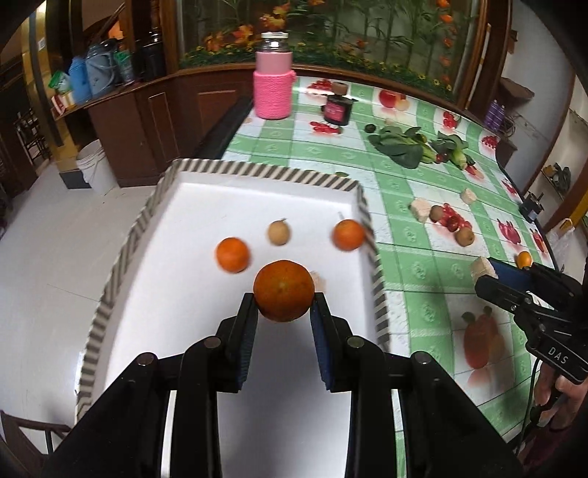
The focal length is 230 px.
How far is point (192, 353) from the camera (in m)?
0.07
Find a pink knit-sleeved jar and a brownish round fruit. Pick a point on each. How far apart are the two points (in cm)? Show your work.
Pink knit-sleeved jar: at (274, 86), depth ≈ 35.8 cm
Brownish round fruit: at (278, 232), depth ≈ 21.4 cm
Offset across the image ≈ 28.3 cm
Depth offset = 35.8 - 21.4 = 14.4 cm
Straight-line distance = √(offset across the image² + depth offset²) = √(28.3² + 14.4²) = 31.8 cm
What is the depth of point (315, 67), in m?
0.93
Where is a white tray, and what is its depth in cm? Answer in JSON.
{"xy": [206, 206], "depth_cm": 24.7}
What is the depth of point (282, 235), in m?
0.21
